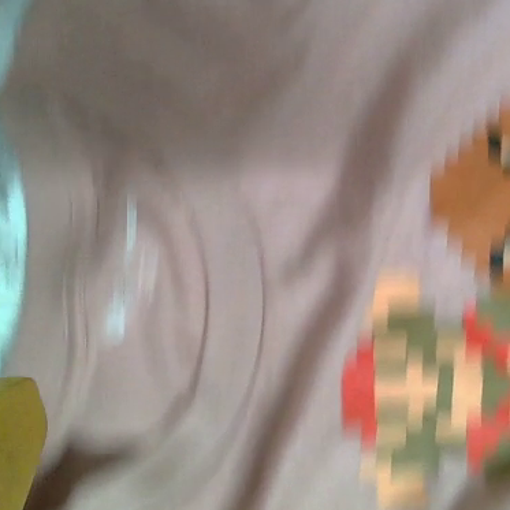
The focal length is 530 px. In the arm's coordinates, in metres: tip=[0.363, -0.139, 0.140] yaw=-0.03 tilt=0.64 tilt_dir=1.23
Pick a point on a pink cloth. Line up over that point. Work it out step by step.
Pink cloth: pixel (256, 58)
Spot straight below the gripper: (235, 336)
Offset right in the image ≈ 0.008 m
Offset up in the image ≈ 0.118 m
Image right, in the arm's axes = (cos(yaw), sin(yaw)) = (cos(-0.03), sin(-0.03)) = (1.000, -0.030)
Image up, in the arm's axes = (-sin(yaw), cos(yaw)) = (0.030, 1.000)
Move = offset right × image right + offset up × image up = 0.008 × (1.000, -0.030) + 0.118 × (0.030, 1.000) = (0.012, 0.118) m
Target = tip + move = (0.363, -0.139) + (0.012, 0.118) = (0.375, -0.021) m
Length of the move = √(0.012² + 0.118²) = 0.119 m
Lined up to begin with (within 0.02 m)? 0.119 ≥ 0.02, so no
